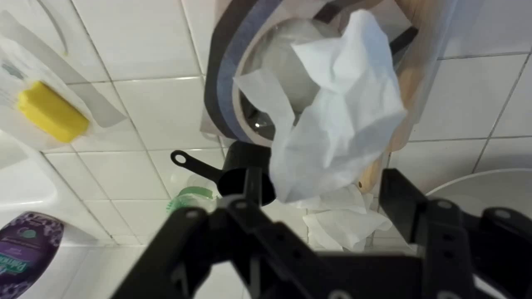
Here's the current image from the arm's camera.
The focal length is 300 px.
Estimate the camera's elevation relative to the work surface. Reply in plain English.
The lens's height over the work surface is 307mm.
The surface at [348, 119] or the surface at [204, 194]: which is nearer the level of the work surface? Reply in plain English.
Of the surface at [348, 119] and the surface at [204, 194], the surface at [204, 194] is lower.
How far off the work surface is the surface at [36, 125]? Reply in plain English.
Measured up from the work surface, the surface at [36, 125] is at 31mm.
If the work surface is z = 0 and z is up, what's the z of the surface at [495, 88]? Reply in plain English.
The surface at [495, 88] is 0mm above the work surface.
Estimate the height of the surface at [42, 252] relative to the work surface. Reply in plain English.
Measured up from the work surface, the surface at [42, 252] is at 63mm.
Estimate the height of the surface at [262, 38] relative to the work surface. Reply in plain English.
Relative to the work surface, the height of the surface at [262, 38] is 133mm.
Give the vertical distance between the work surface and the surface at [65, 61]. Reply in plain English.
The surface at [65, 61] is 0mm above the work surface.
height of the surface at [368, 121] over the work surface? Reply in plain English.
Relative to the work surface, the height of the surface at [368, 121] is 190mm.
